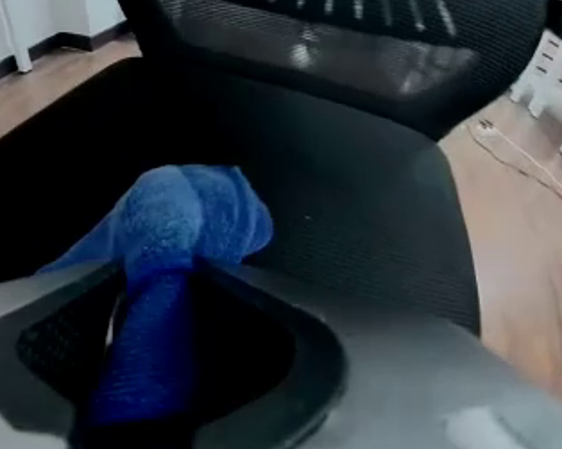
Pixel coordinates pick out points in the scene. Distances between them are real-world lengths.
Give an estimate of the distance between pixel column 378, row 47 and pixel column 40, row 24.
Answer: 1610 mm
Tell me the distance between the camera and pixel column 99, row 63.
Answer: 999 mm
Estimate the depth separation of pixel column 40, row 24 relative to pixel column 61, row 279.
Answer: 674 mm
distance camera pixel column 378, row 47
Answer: 265 mm
